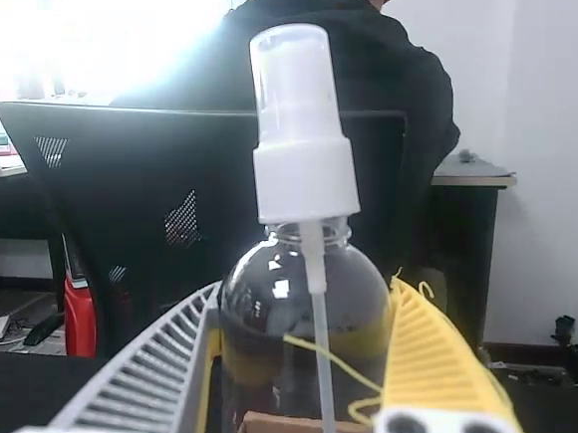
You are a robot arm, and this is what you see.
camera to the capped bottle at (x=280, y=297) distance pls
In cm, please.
About 10.5 centimetres

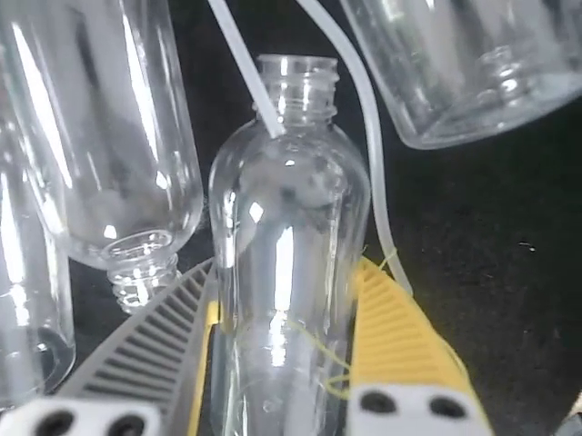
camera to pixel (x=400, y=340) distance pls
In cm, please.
About 11.4 centimetres

